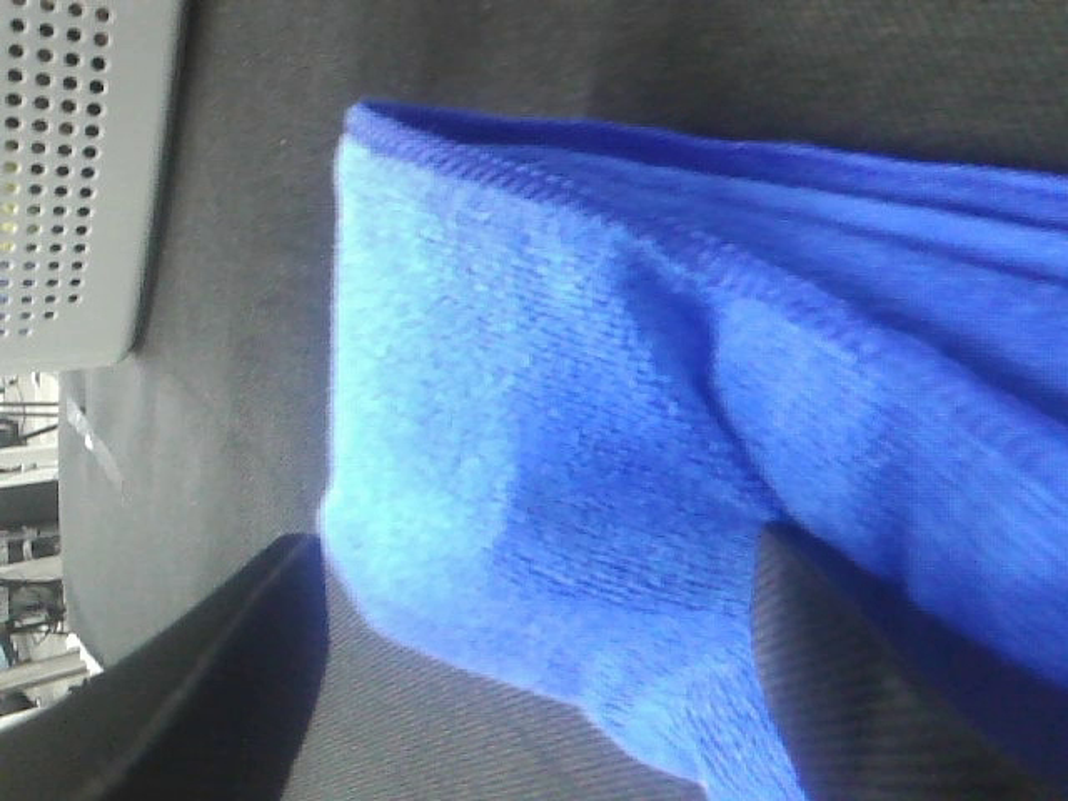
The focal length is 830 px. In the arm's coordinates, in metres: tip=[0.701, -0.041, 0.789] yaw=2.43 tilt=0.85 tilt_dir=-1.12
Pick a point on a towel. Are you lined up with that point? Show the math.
Towel: pixel (553, 418)
Where the gripper would land if it went straight down: (606, 566)
Gap right in the picture ≈ -0.007 m
Gap up in the picture ≈ 0.024 m
Picture right, in the arm's axes = (cos(yaw), sin(yaw)) = (cos(2.43), sin(2.43)) = (-0.757, 0.653)
Picture up, in the arm's axes = (-sin(yaw), cos(yaw)) = (-0.653, -0.757)
Move = gap right × picture right + gap up × picture up = -0.007 × (-0.757, 0.653) + 0.024 × (-0.653, -0.757) = (-0.010, -0.023) m
Goal = tip + move = (0.701, -0.041) + (-0.010, -0.023) = (0.691, -0.064) m
Distance to move = √((-0.010)² + (-0.023)²) = 0.025 m
Lined up (within 0.02 m)? 0.025 ≥ 0.02, so no
